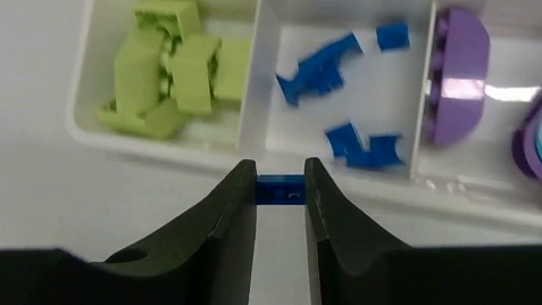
Going by the photo, to move the lime-green brick at (139, 55) to where the small blue lego at (391, 33) is, would you go right or left?
Answer:
Right.
Hey, if I nudge the gripper 8 in forward, are the fingertips going to end up short of the small blue lego at (391, 33)? Reply YES or NO.
Answer:
NO.
Is 1 in forward too short, in the sense that the gripper's fingertips would stop short of the lime-green brick at (139, 55)? Reply YES or NO.
Answer:
YES.
